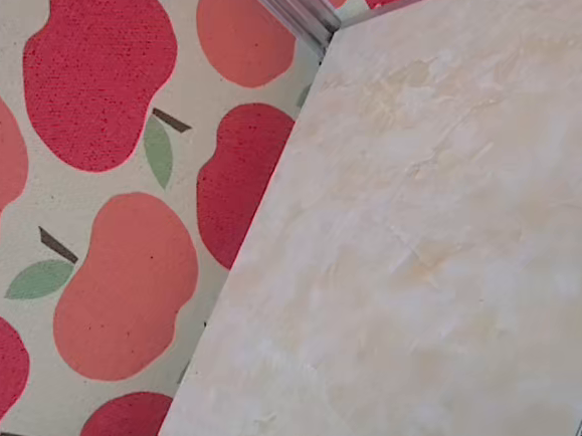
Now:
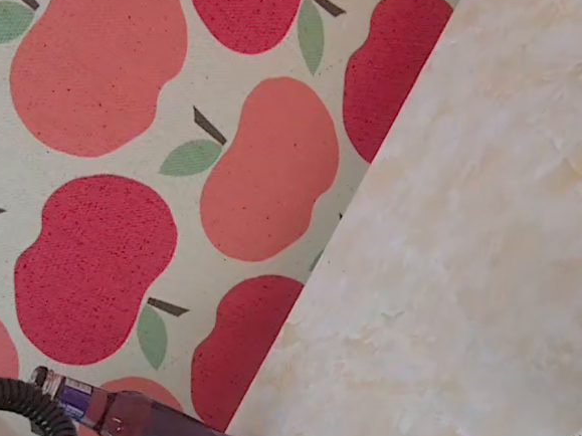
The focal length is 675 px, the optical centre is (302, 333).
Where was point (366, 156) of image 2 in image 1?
[225, 263]
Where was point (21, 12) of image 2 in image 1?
out of view
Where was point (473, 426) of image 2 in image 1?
out of view
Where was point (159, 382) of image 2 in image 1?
out of view
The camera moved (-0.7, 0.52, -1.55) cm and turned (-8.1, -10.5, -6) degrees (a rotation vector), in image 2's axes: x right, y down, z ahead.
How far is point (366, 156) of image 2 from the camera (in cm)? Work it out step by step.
In image 1: (225, 263)
Lens distortion: small, but non-square pixels can throw off triangulation
Depth ≈ 77.0 cm
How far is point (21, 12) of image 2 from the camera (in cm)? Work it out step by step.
In image 1: out of view, so can't triangulate
Depth ≈ 58.5 cm
